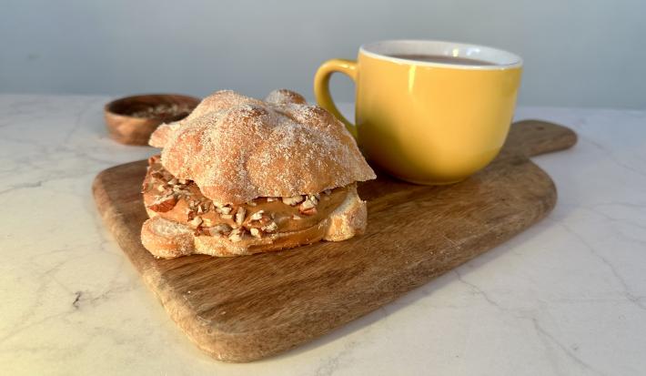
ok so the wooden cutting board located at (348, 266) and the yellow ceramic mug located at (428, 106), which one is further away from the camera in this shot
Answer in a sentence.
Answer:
The yellow ceramic mug is deeper.
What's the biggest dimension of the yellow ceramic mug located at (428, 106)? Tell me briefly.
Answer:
Roughly 12.3 cm at its longest.
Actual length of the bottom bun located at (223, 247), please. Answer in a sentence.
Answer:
It measures roughly 11.5 cm.
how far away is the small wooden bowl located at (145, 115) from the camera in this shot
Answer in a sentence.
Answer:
It's roughly 55.6 cm from the lens.
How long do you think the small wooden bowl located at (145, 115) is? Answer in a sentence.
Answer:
That's around 7.8 cm.
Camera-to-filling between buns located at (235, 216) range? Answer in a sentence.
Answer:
That's 34.7 cm.
